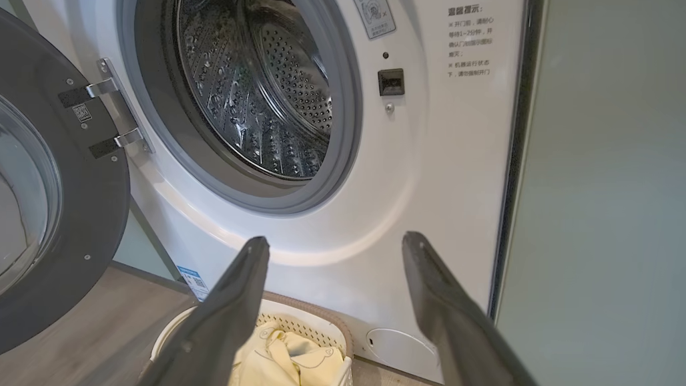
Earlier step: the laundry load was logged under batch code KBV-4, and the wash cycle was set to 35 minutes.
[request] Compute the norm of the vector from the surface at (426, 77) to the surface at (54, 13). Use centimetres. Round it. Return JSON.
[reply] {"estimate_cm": 46}
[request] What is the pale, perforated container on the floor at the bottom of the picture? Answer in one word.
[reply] Basket
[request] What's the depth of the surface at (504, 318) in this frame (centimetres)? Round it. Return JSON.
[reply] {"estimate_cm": 35}
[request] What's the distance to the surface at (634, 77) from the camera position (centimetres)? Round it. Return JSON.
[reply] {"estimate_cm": 19}
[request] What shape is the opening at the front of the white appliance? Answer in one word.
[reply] Round
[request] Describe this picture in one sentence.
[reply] A gripper with two dark fingers faces a white front-loading washing machine with its round door open, and a basket holding pale yellow cloth sits on the floor in front of it.
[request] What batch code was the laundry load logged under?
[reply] The laundry load was logged under batch code KBV-4.
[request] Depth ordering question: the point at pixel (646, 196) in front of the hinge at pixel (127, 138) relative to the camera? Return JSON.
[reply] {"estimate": true}
